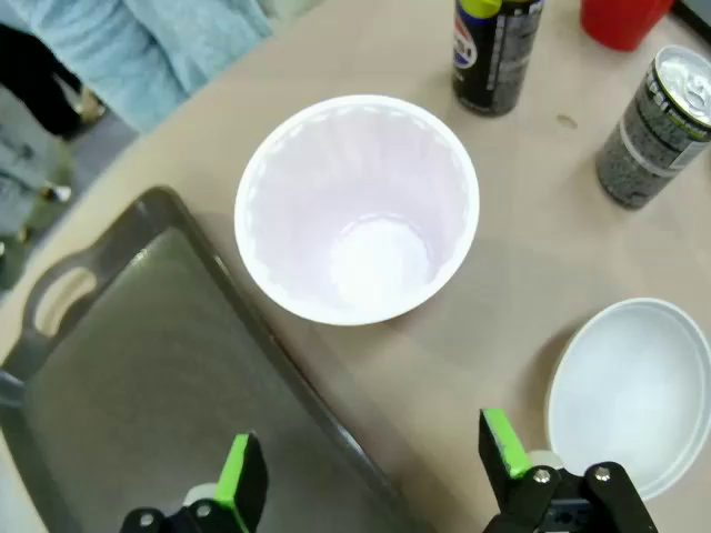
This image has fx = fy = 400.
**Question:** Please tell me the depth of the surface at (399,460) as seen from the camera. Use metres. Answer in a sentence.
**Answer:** Its depth is about 0.221 m.

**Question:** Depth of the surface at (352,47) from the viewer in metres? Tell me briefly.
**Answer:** 0.277 m or so.

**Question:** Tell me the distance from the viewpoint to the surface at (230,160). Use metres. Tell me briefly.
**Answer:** Estimated at 0.261 m.

